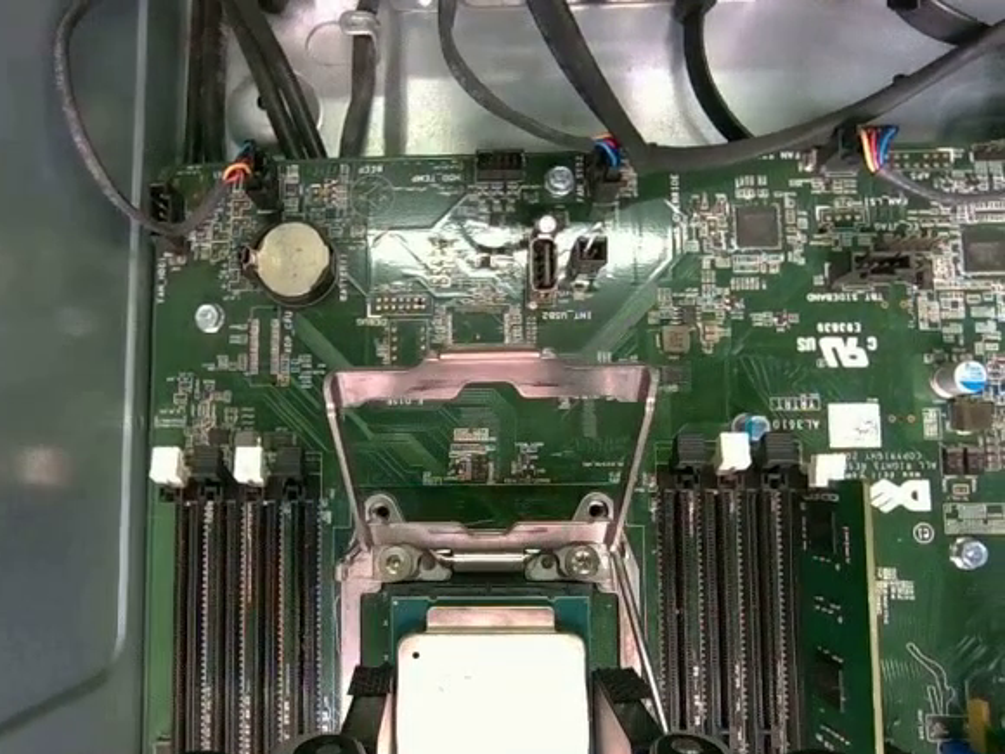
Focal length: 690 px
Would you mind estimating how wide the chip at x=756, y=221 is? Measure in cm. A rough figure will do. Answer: 1 cm
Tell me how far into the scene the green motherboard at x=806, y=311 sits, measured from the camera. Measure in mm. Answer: 178 mm
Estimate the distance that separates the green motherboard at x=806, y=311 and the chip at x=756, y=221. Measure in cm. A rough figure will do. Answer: 3 cm
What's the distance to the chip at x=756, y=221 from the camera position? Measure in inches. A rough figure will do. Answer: 7 in
